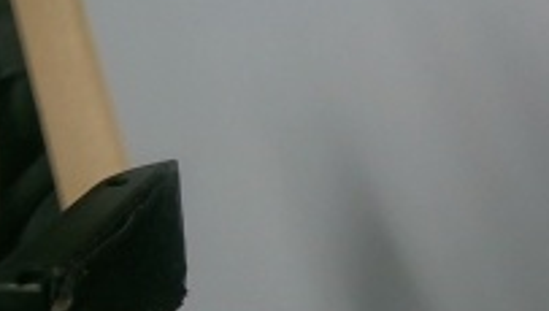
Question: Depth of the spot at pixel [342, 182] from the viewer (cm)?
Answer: 19.6 cm

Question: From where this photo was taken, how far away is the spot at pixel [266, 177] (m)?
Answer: 0.202 m

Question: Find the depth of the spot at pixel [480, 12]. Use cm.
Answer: 20.4 cm

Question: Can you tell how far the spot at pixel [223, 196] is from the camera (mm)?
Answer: 202 mm

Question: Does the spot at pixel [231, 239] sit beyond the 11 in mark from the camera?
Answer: No

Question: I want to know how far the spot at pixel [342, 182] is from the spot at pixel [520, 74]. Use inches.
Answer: 2.9 in

